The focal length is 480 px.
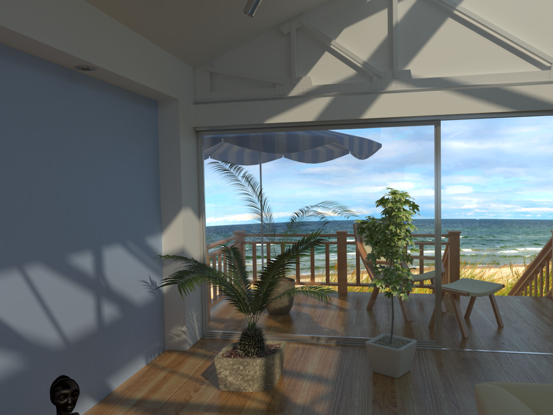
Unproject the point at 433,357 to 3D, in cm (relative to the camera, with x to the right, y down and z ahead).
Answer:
(130, 124, 395)

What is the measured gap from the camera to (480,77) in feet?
12.9

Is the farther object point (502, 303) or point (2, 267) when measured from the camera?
point (502, 303)

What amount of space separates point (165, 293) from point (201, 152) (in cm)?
135

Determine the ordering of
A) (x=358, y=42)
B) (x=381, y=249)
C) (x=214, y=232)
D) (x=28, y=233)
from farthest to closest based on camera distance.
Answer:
(x=214, y=232) > (x=358, y=42) > (x=381, y=249) > (x=28, y=233)

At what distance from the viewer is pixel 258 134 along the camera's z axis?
4.43 m

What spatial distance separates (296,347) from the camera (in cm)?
427

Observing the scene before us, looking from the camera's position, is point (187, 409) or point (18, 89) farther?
point (187, 409)

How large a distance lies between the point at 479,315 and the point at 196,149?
3444 millimetres

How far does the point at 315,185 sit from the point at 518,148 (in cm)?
732

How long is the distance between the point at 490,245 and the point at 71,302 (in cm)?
927

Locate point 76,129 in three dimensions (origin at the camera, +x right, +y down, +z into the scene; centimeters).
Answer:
(-127, -50, 305)

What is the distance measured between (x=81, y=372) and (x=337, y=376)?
180 cm

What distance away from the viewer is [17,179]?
2540 millimetres

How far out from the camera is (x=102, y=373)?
3.31 m

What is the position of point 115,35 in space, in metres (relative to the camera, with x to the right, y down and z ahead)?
(-1.05, -1.12, 3.14)

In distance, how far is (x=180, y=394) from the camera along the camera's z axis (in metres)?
3.34

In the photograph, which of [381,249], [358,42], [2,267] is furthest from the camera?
[358,42]

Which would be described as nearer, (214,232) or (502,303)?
(214,232)

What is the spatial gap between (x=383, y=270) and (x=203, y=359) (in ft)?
5.52

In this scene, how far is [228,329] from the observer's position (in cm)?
460

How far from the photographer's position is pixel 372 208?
4.26m

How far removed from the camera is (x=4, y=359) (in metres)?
2.44
